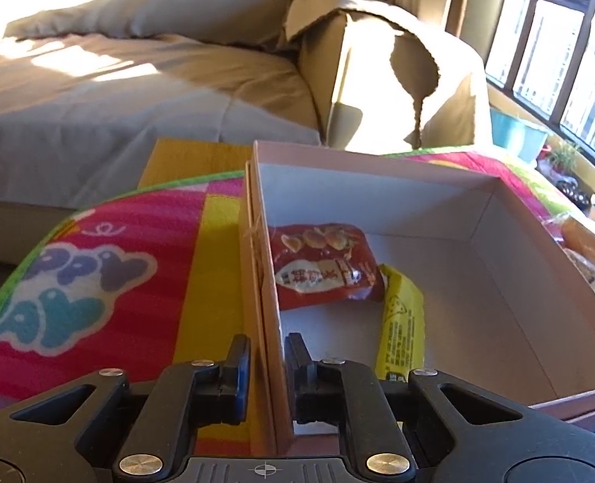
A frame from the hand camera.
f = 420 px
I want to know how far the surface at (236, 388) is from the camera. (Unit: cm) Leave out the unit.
9.4
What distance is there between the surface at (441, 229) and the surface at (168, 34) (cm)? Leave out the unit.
103.8
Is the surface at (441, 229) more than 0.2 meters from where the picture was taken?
Yes.
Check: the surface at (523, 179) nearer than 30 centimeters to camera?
No.
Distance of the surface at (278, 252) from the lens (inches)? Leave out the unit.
10.0
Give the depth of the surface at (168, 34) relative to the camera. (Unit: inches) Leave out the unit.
41.1
